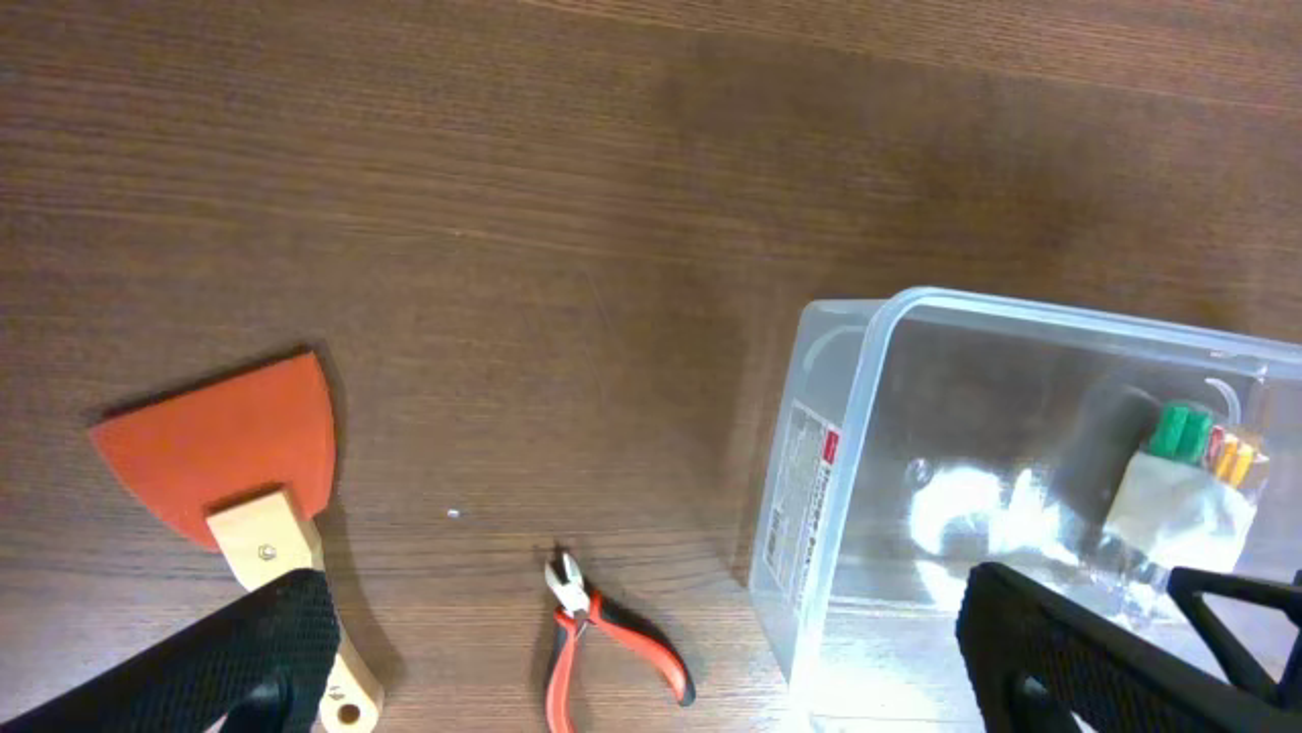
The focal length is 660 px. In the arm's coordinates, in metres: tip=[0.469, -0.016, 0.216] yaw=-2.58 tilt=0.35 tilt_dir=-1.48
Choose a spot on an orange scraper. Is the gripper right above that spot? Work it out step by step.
Orange scraper: at (218, 455)
Going straight down, the gripper lands at: (572, 371)
Offset right in the image ≈ -0.157 m
Offset up in the image ≈ -0.034 m
Image right, in the arm's axes = (cos(yaw), sin(yaw)) = (cos(-2.58), sin(-2.58)) = (-0.846, -0.533)
Image up, in the arm's axes = (-sin(yaw), cos(yaw)) = (0.533, -0.846)
Move = offset right * image right + offset up * image up = -0.157 * (-0.846, -0.533) + (-0.034) * (0.533, -0.846) = (0.115, 0.112) m
New position = tip + move = (0.469, -0.016) + (0.115, 0.112) = (0.584, 0.096) m
Distance to move = sqrt(0.115^2 + 0.112^2) = 0.161 m
Lined up (within 0.02 m)? 0.161 >= 0.02, so no
